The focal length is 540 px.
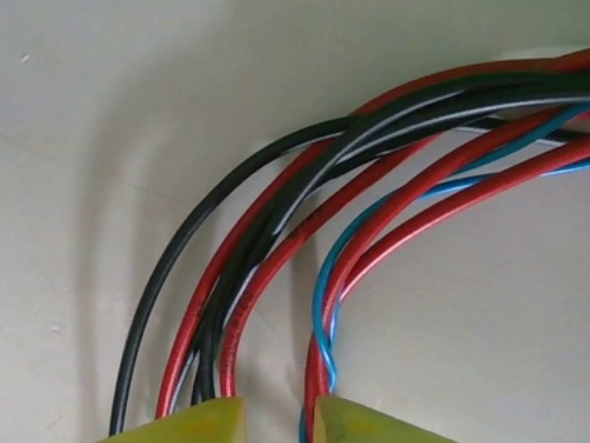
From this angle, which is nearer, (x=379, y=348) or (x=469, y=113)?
(x=469, y=113)

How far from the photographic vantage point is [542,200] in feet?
0.34

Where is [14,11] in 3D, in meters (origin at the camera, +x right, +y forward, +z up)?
(-0.061, 0.114, 0.045)

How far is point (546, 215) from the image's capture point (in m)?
0.10

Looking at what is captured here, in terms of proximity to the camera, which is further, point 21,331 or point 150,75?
point 21,331

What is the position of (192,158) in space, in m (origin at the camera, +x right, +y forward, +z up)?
(-0.022, 0.115, 0.013)

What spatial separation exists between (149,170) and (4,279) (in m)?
0.05

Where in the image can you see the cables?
(496,106)

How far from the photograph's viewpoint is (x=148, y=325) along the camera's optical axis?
0.413 feet

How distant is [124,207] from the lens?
120 mm

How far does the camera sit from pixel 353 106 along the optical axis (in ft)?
0.35

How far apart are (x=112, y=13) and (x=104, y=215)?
0.04m

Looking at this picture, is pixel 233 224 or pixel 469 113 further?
pixel 233 224

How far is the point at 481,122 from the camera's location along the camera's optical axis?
3.91 inches

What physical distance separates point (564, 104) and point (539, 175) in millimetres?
12

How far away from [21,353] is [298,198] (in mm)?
86

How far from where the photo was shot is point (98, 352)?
13.0cm

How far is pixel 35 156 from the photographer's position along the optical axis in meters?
0.12
